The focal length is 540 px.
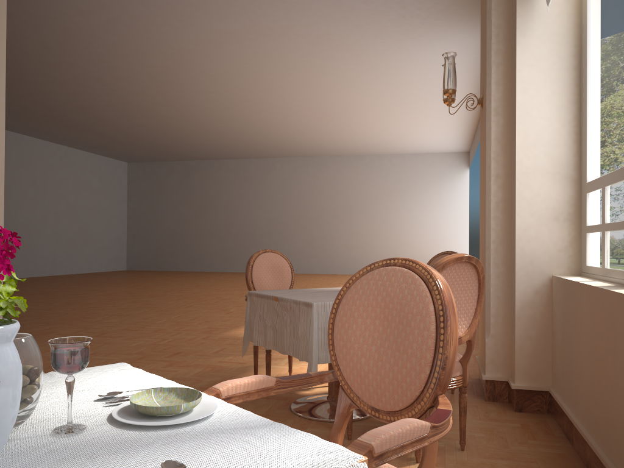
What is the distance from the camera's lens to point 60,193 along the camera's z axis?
16594 millimetres

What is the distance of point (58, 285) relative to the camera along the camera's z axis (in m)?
12.5

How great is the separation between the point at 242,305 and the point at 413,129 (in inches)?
303

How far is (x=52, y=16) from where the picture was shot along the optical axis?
7.21 meters

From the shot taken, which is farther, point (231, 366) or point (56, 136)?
point (56, 136)

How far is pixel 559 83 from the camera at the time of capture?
10.2ft

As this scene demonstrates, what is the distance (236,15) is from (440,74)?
158 inches

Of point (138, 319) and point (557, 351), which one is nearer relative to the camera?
point (557, 351)

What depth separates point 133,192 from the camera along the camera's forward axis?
20034 millimetres

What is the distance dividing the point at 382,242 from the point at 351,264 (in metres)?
1.27

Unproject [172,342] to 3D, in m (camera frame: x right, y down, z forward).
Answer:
(-1.36, 1.00, 5.29)

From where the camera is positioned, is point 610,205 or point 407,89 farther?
point 407,89

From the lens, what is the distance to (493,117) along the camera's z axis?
337cm

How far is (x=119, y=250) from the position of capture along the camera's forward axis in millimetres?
19628

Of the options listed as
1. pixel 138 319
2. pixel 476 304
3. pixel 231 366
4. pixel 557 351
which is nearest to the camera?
pixel 476 304

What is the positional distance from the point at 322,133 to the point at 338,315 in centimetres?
1357

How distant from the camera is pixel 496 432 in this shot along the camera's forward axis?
9.18 ft

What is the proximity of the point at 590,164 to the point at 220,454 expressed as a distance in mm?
2821

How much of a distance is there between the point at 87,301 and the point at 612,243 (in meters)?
8.39

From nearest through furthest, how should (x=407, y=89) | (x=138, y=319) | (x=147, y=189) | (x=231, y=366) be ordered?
(x=231, y=366) < (x=138, y=319) < (x=407, y=89) < (x=147, y=189)

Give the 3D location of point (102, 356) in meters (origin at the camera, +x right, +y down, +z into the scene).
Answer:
(-1.79, 0.99, 4.63)

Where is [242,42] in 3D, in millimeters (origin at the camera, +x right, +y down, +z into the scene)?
(-1040, -2971, 8123)

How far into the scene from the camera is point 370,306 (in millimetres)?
1389
